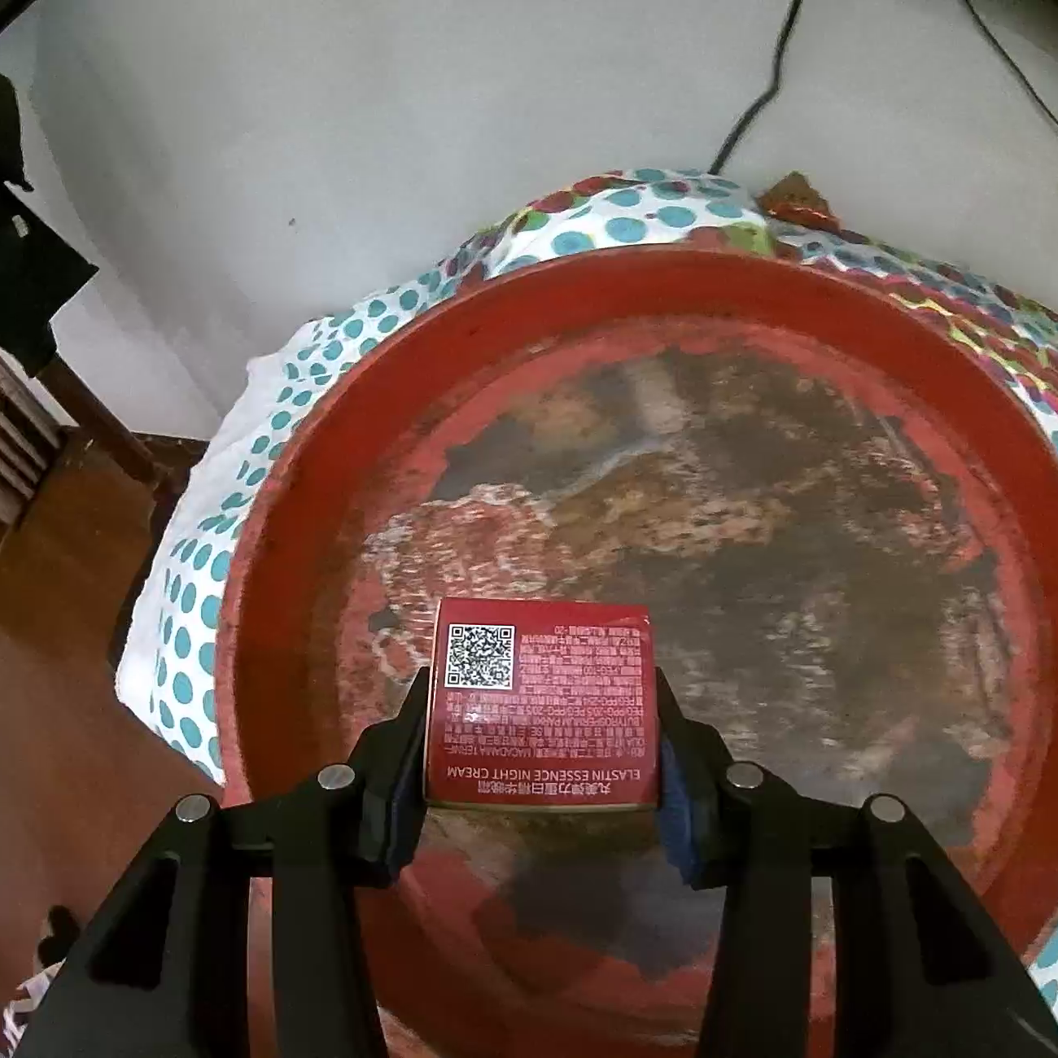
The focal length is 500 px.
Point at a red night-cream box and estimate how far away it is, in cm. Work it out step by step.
Pixel: (541, 703)
Edges: (427, 702), (657, 708)
Span in pixels = √((657 − 427)² + (708 − 702)²) = 230 px
Real span ≈ 4.4 cm
Depth = focal length × real span / span in pixels = 500 × 4.4 / 230 = 9.6 cm
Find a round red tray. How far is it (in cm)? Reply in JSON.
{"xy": [281, 522], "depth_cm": 15.6}
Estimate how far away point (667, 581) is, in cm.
16.3
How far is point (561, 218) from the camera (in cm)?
26.2
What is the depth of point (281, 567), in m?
0.15
